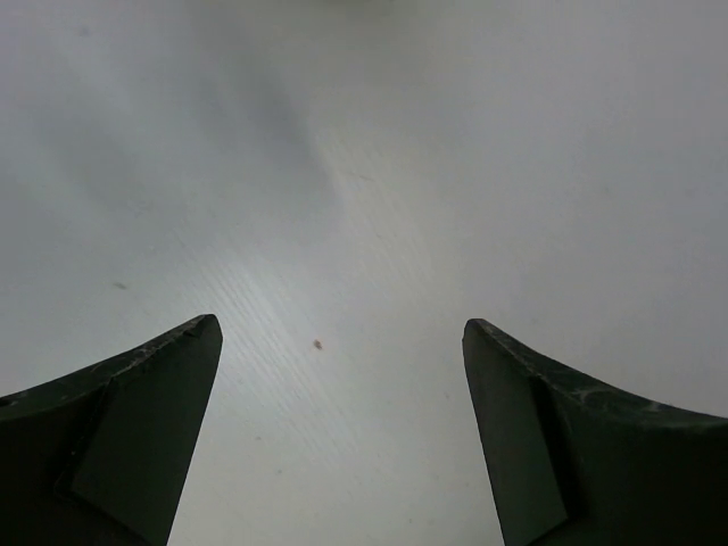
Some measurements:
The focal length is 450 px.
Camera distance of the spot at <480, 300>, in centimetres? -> 30.2 cm.
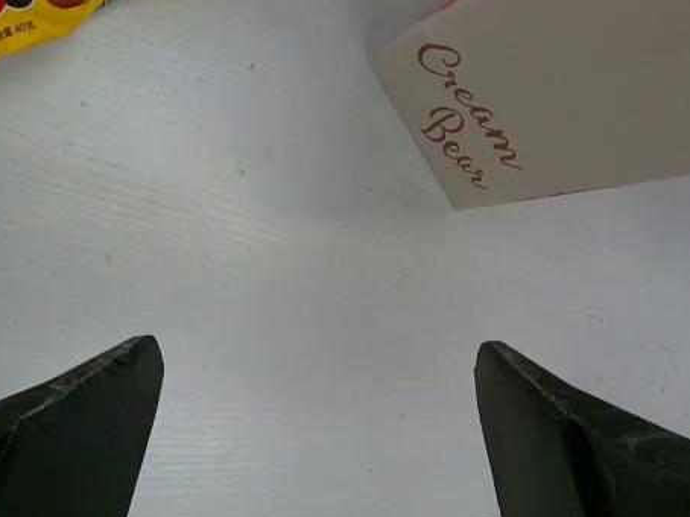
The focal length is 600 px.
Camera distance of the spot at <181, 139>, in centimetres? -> 29.0 cm.
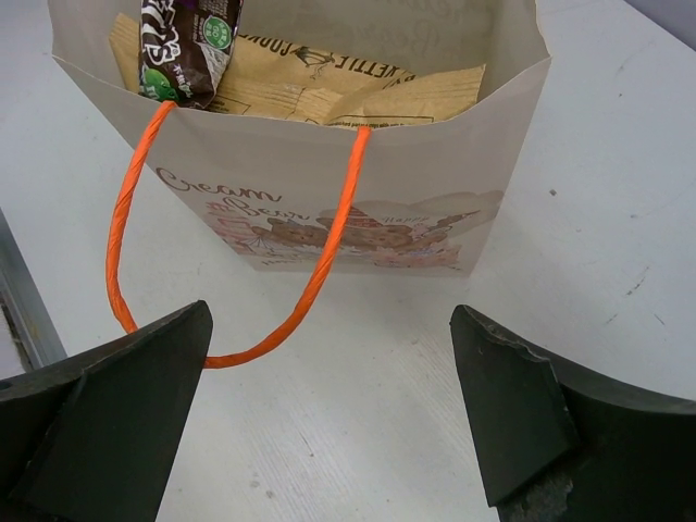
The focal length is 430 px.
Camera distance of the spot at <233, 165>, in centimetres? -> 20.8 cm.
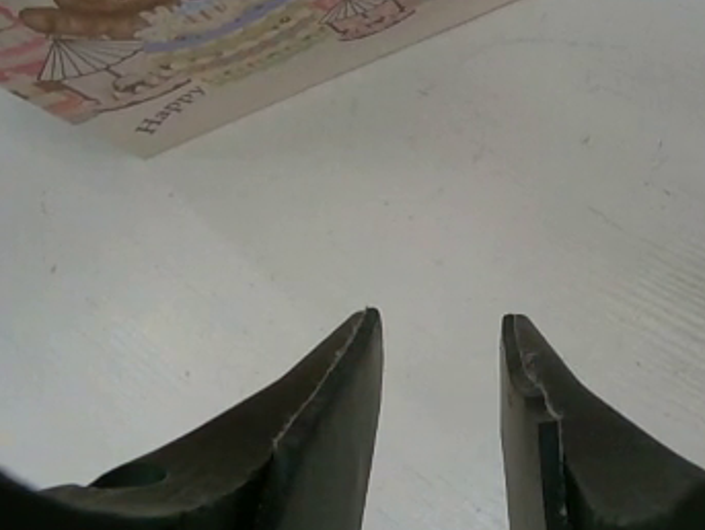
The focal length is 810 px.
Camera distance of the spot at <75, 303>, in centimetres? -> 41.4 cm.
